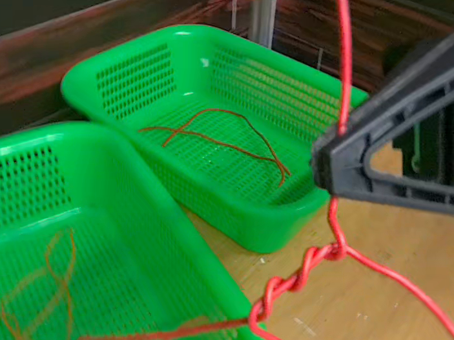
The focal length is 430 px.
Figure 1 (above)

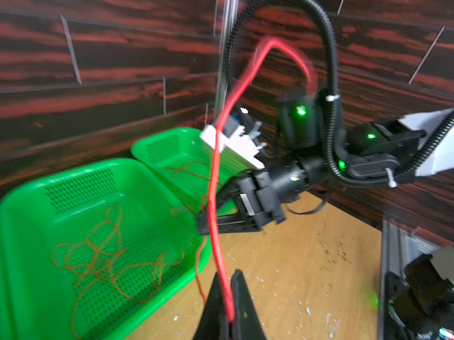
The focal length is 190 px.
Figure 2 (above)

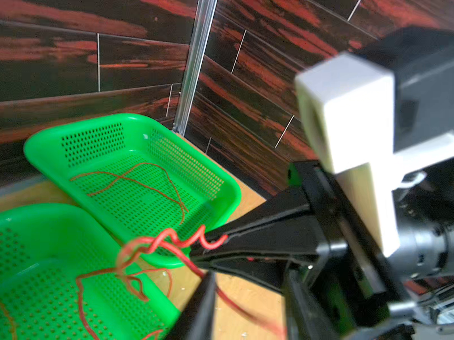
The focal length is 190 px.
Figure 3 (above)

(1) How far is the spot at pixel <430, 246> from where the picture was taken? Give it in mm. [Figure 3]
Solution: 102 mm.
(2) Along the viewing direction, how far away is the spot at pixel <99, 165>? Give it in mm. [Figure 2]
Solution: 481 mm.
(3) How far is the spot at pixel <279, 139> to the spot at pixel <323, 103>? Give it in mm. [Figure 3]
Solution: 549 mm.
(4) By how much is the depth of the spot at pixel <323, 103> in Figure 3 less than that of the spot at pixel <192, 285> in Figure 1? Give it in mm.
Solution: 328 mm.
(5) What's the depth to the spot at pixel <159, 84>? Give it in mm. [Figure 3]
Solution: 587 mm.
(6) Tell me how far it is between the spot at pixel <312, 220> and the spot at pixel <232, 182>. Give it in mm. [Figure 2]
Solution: 455 mm.
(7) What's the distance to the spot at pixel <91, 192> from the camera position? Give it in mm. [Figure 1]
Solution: 510 mm.
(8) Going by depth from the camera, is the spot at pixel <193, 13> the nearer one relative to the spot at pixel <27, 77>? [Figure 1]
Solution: No.
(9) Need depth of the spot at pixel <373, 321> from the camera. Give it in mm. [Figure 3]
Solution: 81 mm.
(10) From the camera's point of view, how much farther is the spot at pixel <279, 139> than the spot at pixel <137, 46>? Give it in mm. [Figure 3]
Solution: 115 mm.
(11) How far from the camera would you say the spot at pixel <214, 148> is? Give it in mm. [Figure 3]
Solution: 732 mm.
